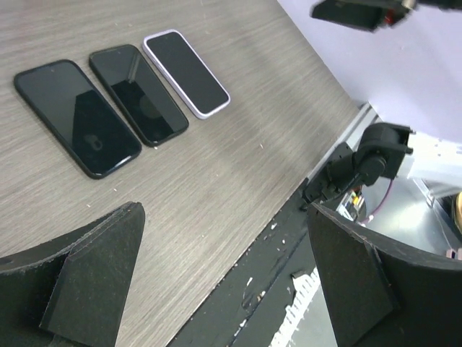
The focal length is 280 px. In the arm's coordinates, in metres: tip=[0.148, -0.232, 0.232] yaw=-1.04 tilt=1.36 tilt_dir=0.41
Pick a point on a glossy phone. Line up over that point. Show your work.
Glossy phone: at (56, 90)
Going straight down, the gripper lands at: (132, 264)
Offset right in the image ≈ -0.118 m
Offset up in the image ≈ 0.185 m
Image right, in the arm's axes = (cos(yaw), sin(yaw)) = (cos(-1.04), sin(-1.04)) = (0.506, -0.862)
Image up, in the arm's axes = (-sin(yaw), cos(yaw)) = (0.862, 0.506)
Move = offset right × image right + offset up × image up = -0.118 × (0.506, -0.862) + 0.185 × (0.862, 0.506) = (0.100, 0.195) m
Goal = tip + move = (0.148, -0.232) + (0.100, 0.195) = (0.248, -0.037) m
Length of the move = √(0.100² + 0.195²) = 0.219 m
Lined up to begin with (within 0.02 m)? 0.219 ≥ 0.02, so no
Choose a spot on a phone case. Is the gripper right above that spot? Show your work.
Phone case: at (198, 113)
Going straight down, the gripper lands at: (132, 264)
Offset right in the image ≈ 0.064 m
Offset up in the image ≈ 0.223 m
Image right, in the arm's axes = (cos(yaw), sin(yaw)) = (cos(-1.04), sin(-1.04)) = (0.506, -0.862)
Image up, in the arm's axes = (-sin(yaw), cos(yaw)) = (0.862, 0.506)
Move = offset right × image right + offset up × image up = 0.064 × (0.506, -0.862) + 0.223 × (0.862, 0.506) = (0.225, 0.058) m
Goal = tip + move = (0.148, -0.232) + (0.225, 0.058) = (0.373, -0.174) m
Length of the move = √(0.225² + 0.058²) = 0.232 m
Lined up (within 0.02 m)? 0.232 ≥ 0.02, so no
